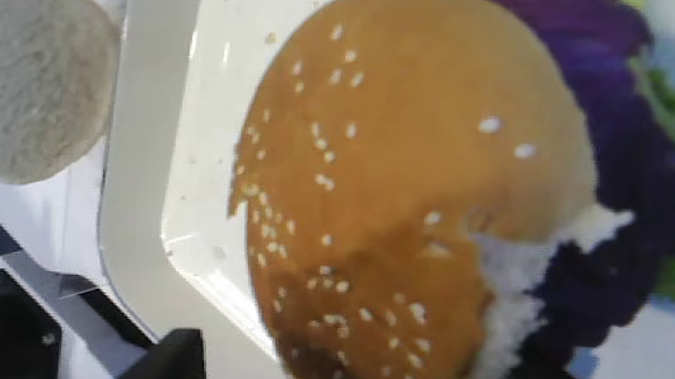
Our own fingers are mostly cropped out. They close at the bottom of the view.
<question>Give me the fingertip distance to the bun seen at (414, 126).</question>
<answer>approximately 0.055 meters</answer>
